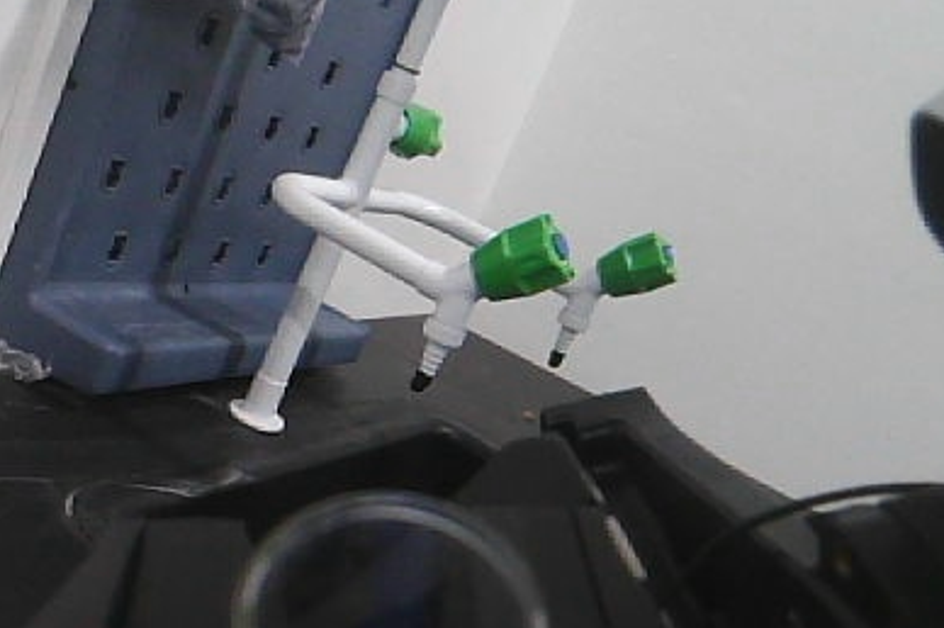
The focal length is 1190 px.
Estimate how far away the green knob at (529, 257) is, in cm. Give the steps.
Physical size ≈ 5.4 cm
Edge pixels: (478, 279), (565, 243)
Size in the image = sqrt((565 - 478)^2 + (279 - 243)^2) = 94 px
Distance from the camera = focal length * physical size / size in the image = 1190 * 5.4 / 94 = 68.4 cm
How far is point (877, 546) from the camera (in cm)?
12.7
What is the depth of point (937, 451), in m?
1.305
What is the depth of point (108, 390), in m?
0.780
